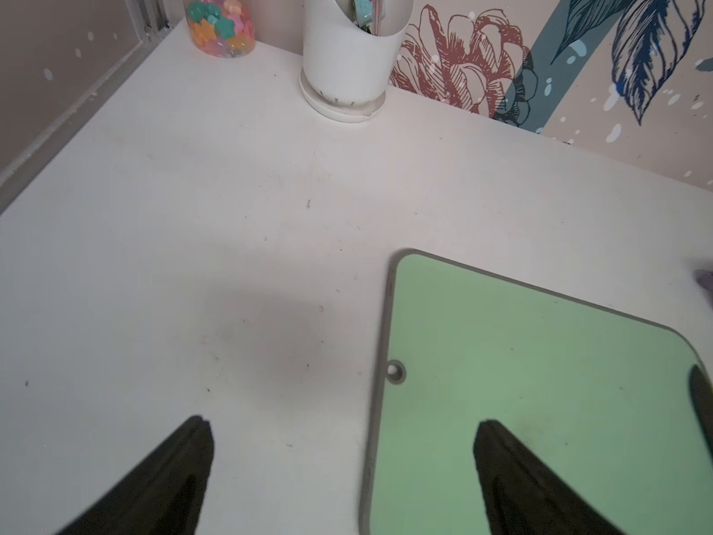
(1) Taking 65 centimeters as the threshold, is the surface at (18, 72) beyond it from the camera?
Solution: no
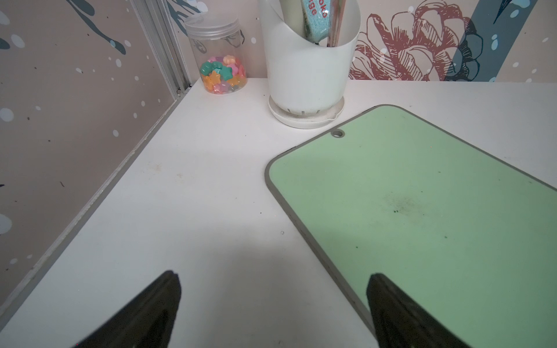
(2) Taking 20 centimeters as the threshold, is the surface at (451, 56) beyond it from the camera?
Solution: yes
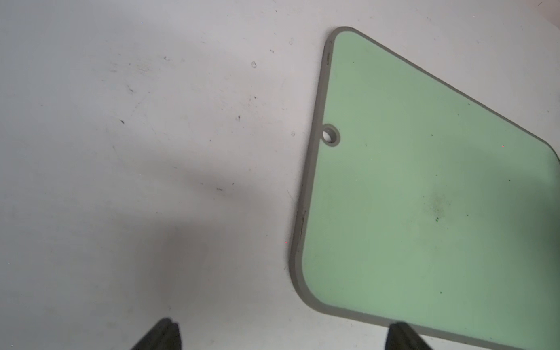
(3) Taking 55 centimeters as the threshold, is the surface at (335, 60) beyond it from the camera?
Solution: no
